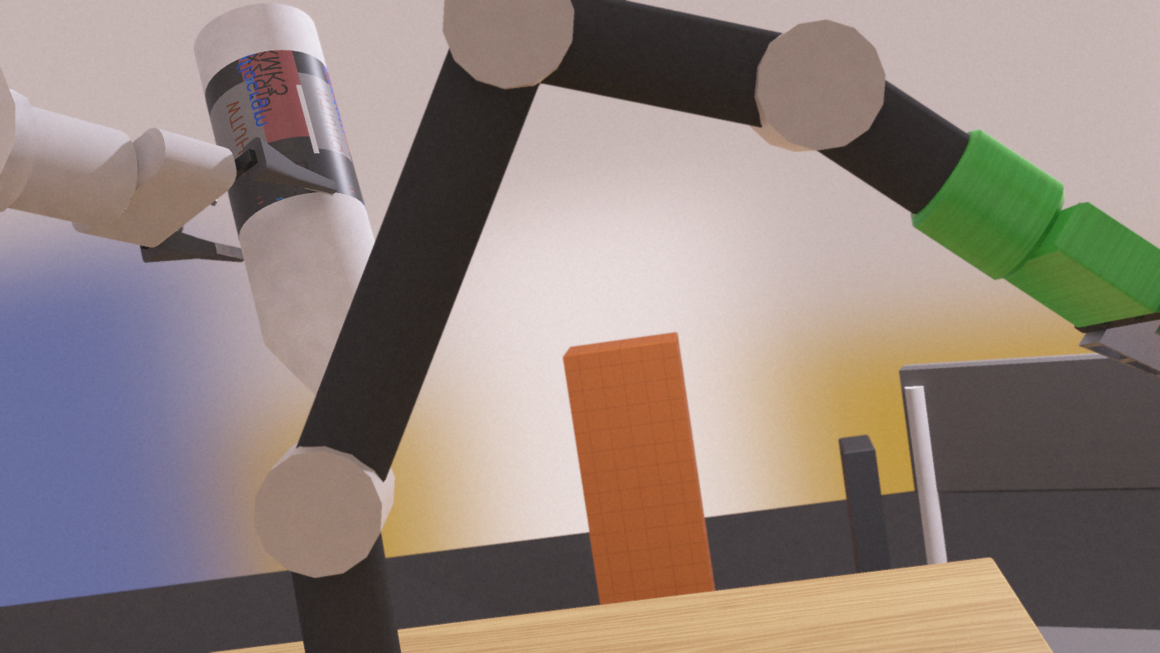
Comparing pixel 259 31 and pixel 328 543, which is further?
pixel 259 31

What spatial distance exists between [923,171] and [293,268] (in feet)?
1.569

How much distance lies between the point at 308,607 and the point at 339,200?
0.419 m

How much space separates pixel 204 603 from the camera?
511.6cm

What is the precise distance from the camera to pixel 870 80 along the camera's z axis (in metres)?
0.682

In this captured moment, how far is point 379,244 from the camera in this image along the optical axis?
693 millimetres

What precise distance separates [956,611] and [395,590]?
411.1 cm

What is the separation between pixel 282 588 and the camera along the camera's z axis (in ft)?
16.924

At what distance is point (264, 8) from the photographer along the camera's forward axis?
111.4 centimetres

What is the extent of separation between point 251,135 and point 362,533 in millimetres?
464

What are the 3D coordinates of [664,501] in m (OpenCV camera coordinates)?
(0.202, 0.420, 3.842)

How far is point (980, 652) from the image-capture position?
2.815 ft

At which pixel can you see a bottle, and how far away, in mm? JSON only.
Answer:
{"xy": [283, 222], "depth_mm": 1048}

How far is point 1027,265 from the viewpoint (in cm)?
71.5

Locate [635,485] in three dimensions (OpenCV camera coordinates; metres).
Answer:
(0.134, 0.381, 3.843)

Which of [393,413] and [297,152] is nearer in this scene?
[393,413]

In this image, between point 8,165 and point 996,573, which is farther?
point 996,573

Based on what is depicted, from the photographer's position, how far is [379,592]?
707 mm
